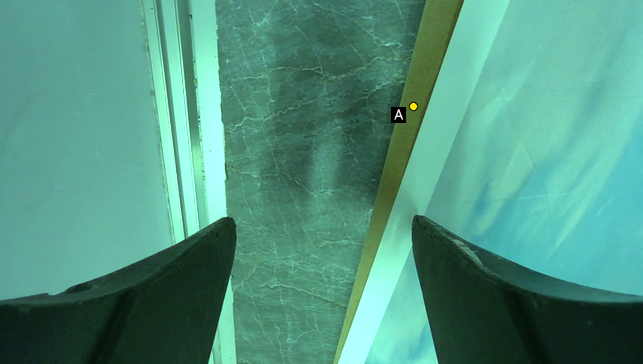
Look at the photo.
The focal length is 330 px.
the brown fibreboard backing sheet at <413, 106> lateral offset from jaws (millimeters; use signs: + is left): -38
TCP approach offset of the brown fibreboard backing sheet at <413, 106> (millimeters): 30
